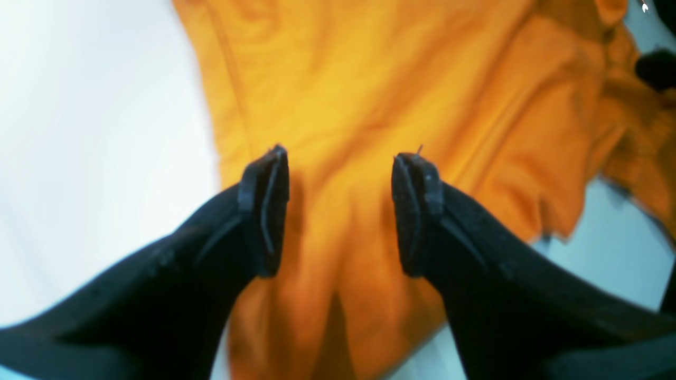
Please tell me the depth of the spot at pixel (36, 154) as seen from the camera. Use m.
The distance between the lens and the spot at pixel (36, 154) is 0.145 metres.
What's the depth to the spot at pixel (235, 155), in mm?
The camera is separated from the spot at pixel (235, 155) by 167 millimetres.
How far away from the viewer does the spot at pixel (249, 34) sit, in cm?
The distance between the lens and the spot at pixel (249, 34) is 18.5 centimetres.
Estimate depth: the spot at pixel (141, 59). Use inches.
The camera is separated from the spot at pixel (141, 59) by 6.8 inches.
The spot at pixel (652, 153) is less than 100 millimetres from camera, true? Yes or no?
No.
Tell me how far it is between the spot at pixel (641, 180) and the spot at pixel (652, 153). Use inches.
The 3D distance between the spot at pixel (641, 180) and the spot at pixel (652, 153) comes to 1.4 inches.
